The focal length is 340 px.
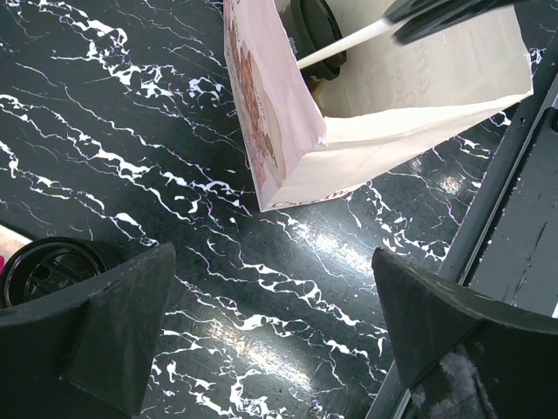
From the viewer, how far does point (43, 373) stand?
0.215 feet

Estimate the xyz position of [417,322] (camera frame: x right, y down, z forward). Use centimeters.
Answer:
(4.2, 3.4, 10.4)

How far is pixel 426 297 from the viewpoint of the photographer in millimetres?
98

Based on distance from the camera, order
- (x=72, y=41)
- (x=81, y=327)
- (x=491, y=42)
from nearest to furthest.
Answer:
(x=81, y=327), (x=491, y=42), (x=72, y=41)

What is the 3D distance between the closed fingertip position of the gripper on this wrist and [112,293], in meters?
0.072

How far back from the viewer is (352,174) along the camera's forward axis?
26.5cm

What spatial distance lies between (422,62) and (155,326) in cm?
25.0

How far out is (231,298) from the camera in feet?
1.302

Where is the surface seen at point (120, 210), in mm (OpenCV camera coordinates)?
(-185, -2, 393)

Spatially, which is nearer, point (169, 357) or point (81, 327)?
point (81, 327)

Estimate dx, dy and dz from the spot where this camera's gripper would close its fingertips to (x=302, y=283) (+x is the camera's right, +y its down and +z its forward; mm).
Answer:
(28, 66, 261)

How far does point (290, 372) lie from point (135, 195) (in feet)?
0.904

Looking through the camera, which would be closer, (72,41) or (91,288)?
(91,288)

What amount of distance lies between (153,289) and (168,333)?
0.295 m

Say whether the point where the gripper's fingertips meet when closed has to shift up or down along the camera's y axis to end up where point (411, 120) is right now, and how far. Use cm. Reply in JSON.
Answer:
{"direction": "up", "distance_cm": 6.4}

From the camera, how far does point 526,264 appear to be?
0.447 metres

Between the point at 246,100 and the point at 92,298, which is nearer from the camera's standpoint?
the point at 92,298

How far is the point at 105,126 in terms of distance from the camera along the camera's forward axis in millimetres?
402

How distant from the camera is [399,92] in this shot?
0.938 ft

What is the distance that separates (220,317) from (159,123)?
242 millimetres

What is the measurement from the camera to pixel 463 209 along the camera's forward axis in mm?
448

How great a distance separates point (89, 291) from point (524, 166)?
546 millimetres

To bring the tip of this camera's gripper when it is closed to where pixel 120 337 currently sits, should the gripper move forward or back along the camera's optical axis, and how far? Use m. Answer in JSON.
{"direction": "back", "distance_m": 0.052}

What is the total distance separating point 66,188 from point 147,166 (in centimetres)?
9.4

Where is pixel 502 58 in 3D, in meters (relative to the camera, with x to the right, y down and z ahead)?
(0.120, -0.084, 0.182)

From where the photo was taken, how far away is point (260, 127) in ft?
0.878

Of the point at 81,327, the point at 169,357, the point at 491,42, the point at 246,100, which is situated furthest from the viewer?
the point at 169,357
